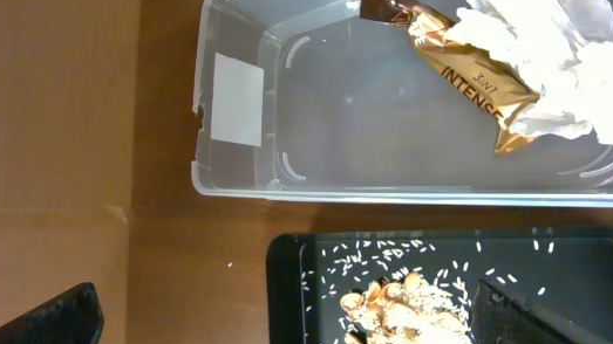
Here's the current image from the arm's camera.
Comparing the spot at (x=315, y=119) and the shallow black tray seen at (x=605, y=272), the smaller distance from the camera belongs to the shallow black tray seen at (x=605, y=272).
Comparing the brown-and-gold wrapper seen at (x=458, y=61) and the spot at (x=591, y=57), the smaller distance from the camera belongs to the spot at (x=591, y=57).
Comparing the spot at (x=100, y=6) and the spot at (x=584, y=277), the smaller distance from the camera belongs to the spot at (x=584, y=277).
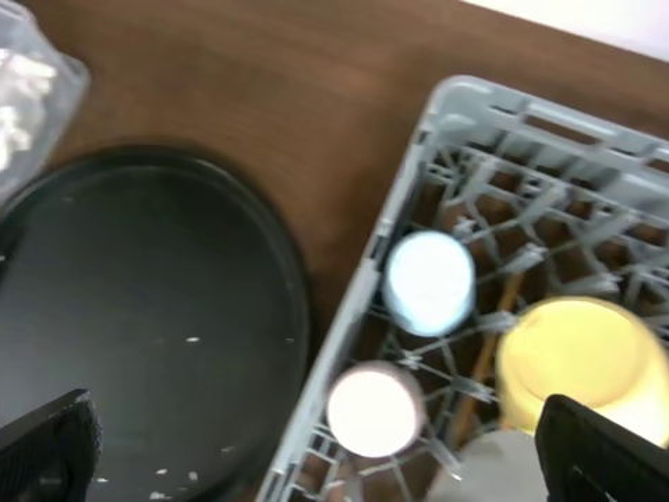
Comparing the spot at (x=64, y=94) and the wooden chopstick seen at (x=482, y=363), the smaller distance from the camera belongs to the wooden chopstick seen at (x=482, y=363).
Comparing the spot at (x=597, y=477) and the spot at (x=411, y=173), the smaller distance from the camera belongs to the spot at (x=597, y=477).
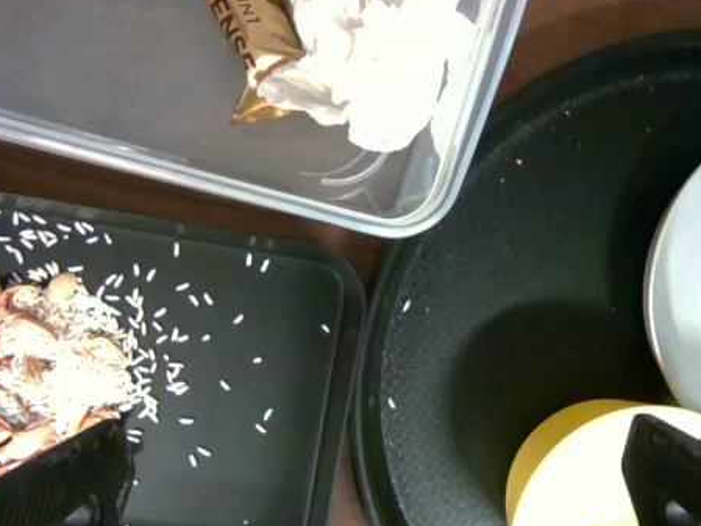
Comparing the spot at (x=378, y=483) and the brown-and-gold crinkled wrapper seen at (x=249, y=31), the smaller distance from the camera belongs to the brown-and-gold crinkled wrapper seen at (x=249, y=31).
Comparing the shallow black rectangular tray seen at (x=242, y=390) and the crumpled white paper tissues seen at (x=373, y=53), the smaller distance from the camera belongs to the crumpled white paper tissues.
